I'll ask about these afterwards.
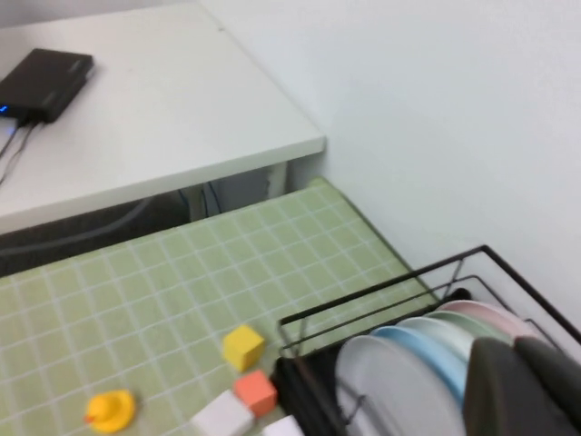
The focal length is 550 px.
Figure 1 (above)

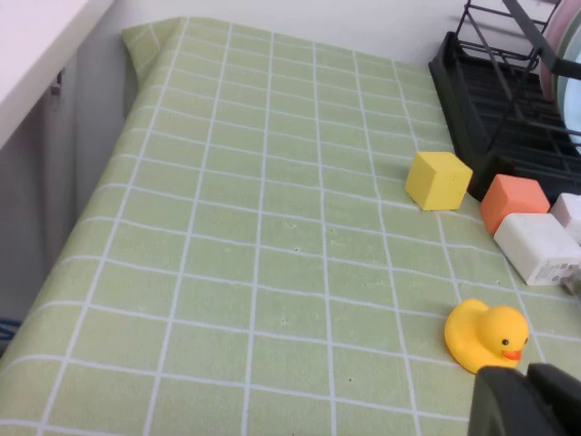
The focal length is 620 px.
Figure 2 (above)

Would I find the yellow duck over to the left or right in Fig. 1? Left.
